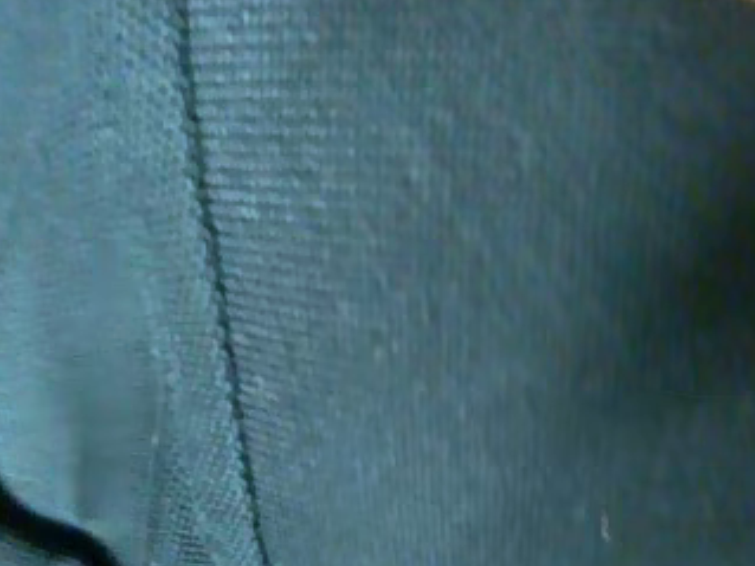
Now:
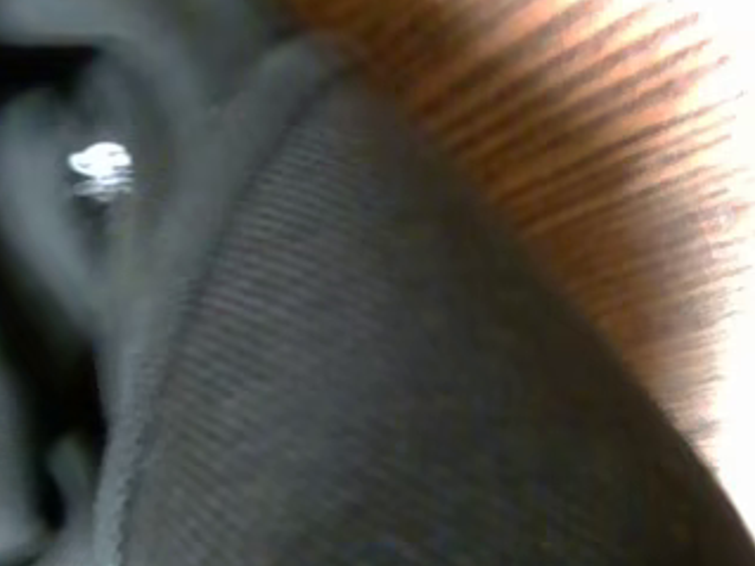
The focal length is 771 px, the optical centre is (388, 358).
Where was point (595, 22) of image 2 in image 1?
out of view
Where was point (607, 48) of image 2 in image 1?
out of view
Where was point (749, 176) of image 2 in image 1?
out of view
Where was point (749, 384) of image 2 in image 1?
out of view
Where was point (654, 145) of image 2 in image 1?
out of view
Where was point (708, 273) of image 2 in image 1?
out of view
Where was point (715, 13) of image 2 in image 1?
out of view
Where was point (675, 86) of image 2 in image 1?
out of view
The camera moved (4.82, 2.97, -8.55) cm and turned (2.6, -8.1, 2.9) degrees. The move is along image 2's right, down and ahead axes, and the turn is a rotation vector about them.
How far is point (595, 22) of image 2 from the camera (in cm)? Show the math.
In image 1: out of view, so can't triangulate
Estimated depth ≈ 11.9 cm
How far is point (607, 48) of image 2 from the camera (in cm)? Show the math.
In image 1: out of view, so can't triangulate
Estimated depth ≈ 12.0 cm
